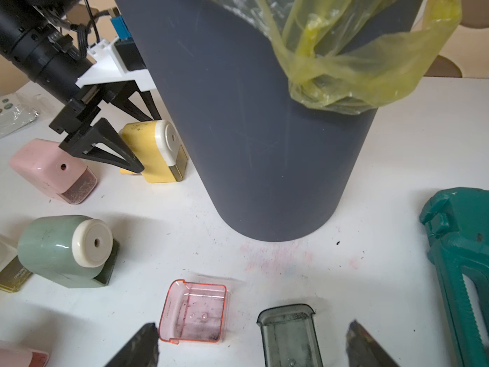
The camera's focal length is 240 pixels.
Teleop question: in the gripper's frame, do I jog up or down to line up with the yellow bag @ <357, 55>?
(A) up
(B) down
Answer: A
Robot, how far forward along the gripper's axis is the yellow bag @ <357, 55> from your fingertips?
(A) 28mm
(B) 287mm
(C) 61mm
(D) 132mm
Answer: C
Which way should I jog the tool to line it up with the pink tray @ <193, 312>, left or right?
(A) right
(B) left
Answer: B
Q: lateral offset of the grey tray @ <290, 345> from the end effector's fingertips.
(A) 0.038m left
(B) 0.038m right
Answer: B
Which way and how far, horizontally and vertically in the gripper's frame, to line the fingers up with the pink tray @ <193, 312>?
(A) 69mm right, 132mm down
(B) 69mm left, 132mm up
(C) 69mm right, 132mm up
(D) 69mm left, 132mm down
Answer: D
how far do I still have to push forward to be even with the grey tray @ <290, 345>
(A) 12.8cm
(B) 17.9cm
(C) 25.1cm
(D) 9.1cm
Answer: D
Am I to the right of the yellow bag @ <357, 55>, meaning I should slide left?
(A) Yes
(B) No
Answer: B
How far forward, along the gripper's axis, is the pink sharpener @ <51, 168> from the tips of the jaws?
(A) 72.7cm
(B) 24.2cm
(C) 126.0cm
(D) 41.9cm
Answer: B
